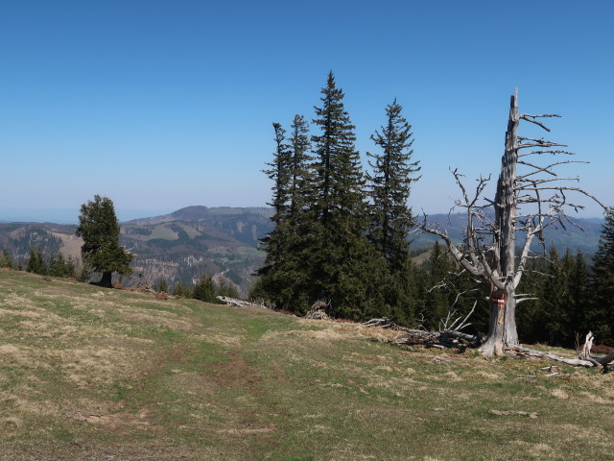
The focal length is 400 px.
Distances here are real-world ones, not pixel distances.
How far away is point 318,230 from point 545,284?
44052 millimetres

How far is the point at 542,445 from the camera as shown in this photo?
11945 millimetres

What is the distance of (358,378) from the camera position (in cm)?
2158

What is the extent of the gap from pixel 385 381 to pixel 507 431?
806cm

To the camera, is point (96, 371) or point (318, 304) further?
point (318, 304)

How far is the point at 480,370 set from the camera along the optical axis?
2228 cm

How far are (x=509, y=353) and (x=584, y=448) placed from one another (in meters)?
14.2

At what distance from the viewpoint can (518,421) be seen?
14992mm

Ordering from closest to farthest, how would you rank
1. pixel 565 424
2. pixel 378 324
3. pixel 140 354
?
1. pixel 565 424
2. pixel 140 354
3. pixel 378 324

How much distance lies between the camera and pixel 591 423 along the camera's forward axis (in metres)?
14.1

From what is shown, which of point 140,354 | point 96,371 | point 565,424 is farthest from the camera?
point 140,354

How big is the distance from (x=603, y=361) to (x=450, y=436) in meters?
13.3

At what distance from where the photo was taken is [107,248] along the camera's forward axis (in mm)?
49969

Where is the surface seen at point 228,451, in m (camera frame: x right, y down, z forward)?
(-2.36, 6.67, 12.21)

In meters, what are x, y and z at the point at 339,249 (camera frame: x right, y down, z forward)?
(3.47, 2.02, 43.72)

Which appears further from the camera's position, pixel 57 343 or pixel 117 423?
pixel 57 343

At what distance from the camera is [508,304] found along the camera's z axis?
989 inches

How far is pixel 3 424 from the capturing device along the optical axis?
492 inches

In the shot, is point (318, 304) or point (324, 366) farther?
point (318, 304)

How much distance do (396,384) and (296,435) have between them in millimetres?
8144

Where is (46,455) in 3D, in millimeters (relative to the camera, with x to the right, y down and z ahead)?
(-6951, 6004, 10797)

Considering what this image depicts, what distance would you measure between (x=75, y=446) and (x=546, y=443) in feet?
45.8

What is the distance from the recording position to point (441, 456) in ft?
38.6
